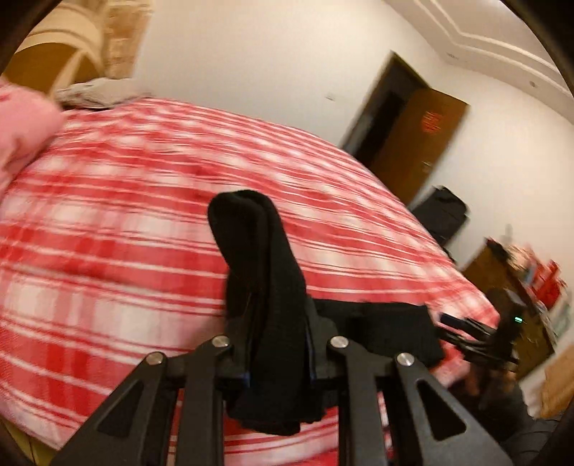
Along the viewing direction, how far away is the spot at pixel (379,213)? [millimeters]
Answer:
Looks like 773 mm.
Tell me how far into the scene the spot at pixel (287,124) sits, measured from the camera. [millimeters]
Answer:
It's about 2160 mm away.
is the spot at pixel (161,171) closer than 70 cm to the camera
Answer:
yes
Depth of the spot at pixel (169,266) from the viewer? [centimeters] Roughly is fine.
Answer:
Looks like 26 cm.
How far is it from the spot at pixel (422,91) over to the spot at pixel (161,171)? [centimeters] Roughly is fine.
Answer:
About 343 cm apart.
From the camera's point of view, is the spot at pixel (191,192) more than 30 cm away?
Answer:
yes
